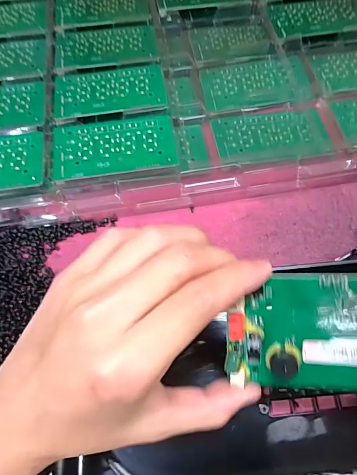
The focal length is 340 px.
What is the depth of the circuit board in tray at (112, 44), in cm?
36.4
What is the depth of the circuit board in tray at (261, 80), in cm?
34.6
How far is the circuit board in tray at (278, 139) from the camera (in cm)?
31.8
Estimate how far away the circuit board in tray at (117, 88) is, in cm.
32.9
